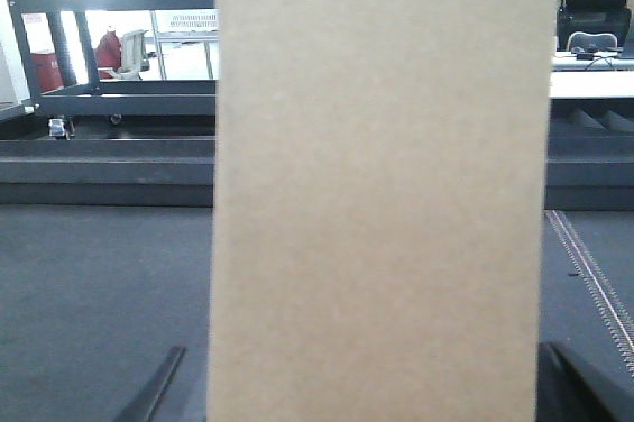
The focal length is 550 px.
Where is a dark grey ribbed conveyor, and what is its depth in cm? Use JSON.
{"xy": [91, 294], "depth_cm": 66.9}
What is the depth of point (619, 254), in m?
0.74
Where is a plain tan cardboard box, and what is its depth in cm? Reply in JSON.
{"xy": [382, 236], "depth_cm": 7.9}
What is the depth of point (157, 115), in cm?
172.2
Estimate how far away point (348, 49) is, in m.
0.08
